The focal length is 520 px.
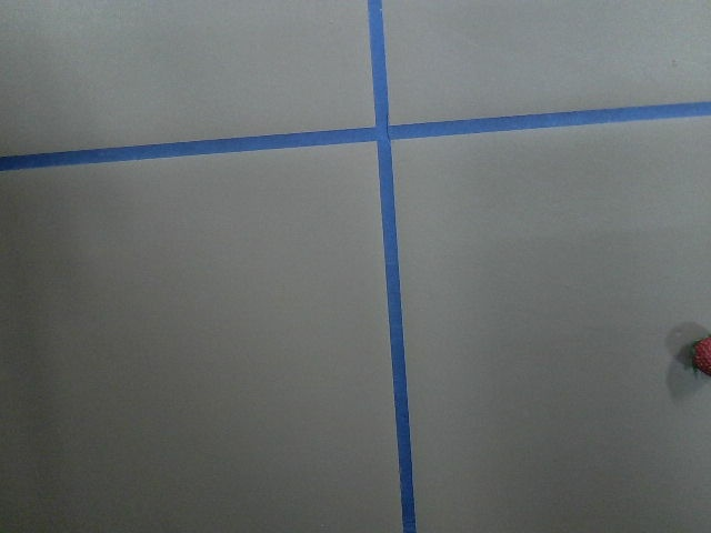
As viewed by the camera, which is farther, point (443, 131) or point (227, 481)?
point (227, 481)

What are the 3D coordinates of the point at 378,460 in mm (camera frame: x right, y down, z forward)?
(17, 145, 394)

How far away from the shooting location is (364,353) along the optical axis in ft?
1.266

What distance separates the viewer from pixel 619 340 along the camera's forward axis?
0.379 meters

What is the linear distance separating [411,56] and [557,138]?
11.8 cm

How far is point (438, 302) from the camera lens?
38.0 cm

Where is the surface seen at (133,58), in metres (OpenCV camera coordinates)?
(-0.159, -0.151, 0.369)

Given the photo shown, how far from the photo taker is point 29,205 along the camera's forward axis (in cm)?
38.1

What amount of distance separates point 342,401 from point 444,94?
0.236 metres

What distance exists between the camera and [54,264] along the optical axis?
38.5 cm

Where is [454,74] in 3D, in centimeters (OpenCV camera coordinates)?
(6.9, -13.7, 36.3)

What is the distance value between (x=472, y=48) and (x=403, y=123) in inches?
2.76

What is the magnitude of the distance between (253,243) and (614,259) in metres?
0.262

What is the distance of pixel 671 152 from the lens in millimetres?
364

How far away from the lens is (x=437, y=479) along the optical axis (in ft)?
1.293

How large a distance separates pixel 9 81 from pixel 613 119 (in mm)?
434

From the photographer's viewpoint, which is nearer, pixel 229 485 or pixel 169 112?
pixel 169 112

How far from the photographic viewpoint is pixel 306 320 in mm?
384

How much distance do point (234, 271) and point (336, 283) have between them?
0.247 feet

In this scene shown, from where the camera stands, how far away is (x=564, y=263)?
0.375 meters
